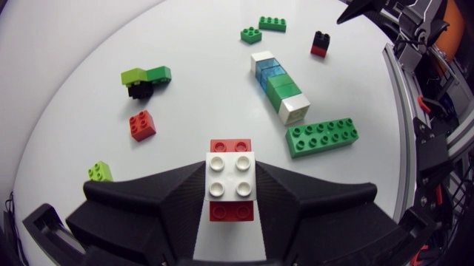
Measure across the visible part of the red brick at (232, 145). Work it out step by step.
Actual size ~ 3.0 cm
Edges: (210, 145), (250, 145)
Size in pixels = 250 - 210 = 40 px
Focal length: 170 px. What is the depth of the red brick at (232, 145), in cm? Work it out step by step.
Depth = focal length * actual size / size in pixels = 170 * 3.0 / 40 = 12.8 cm
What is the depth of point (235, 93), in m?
0.241
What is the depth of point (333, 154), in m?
0.178
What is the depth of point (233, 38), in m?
0.325
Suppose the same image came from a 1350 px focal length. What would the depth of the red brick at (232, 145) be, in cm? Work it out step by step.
Depth = focal length * actual size / size in pixels = 1350 * 3.0 / 40 = 101.2 cm
